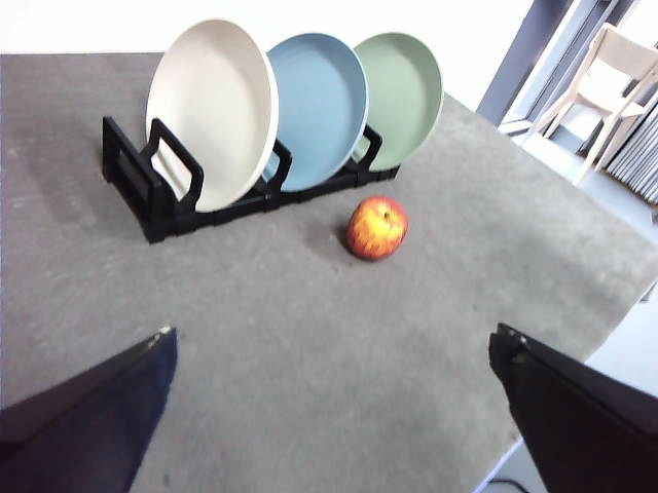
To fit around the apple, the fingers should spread 6.8cm.
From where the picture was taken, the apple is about 54.6cm away.
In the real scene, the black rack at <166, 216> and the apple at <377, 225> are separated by 23.4cm, point to point.
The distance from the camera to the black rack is 49.1cm.
